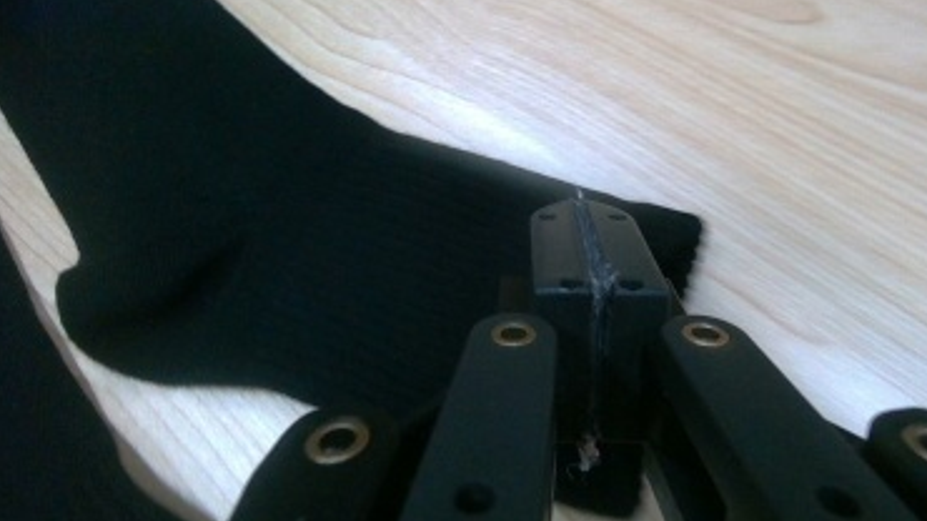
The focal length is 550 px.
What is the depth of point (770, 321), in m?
0.133
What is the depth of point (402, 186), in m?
0.142
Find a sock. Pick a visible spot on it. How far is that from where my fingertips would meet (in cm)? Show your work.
Where the fingertips would meet: pixel (565, 256), depth ≈ 11.2 cm
Sock: pixel (304, 241), depth ≈ 13.4 cm
Ahead = object depth - fingertip depth = 13.4 - 11.2 = 2.2 cm
Right of the fingertips ≈ -6.3 cm
Down from the fingertips ≈ -0.2 cm
Total distance = sqrt(ahead^2 + right^2 + down^2) = sqrt(2.2^2 + (-6.3)^2 + (-0.2)^2) = 6.7 cm
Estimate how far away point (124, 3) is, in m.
0.184
